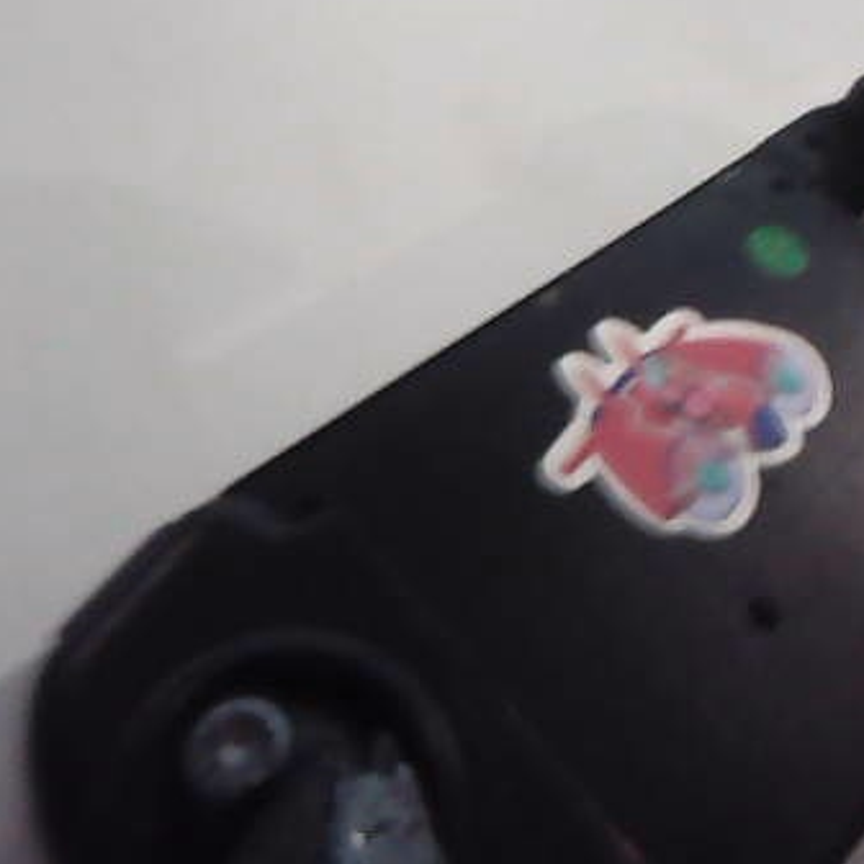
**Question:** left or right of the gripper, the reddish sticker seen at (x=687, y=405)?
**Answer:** right

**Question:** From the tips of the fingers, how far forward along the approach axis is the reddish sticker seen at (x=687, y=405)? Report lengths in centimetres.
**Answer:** approximately 7.6 centimetres

